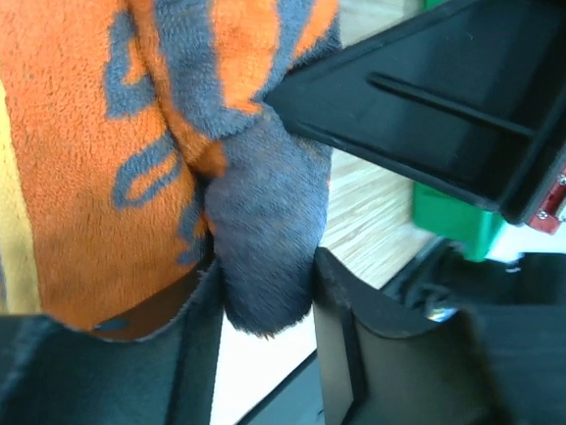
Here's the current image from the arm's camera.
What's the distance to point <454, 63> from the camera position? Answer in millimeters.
Looks like 110 mm.

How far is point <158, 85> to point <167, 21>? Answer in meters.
Looks like 0.017 m.

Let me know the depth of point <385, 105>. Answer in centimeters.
Depth: 11.6 cm.

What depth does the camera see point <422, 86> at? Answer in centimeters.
Estimated at 11.3 cm.

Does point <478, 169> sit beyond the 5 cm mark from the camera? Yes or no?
yes

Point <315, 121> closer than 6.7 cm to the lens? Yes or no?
no

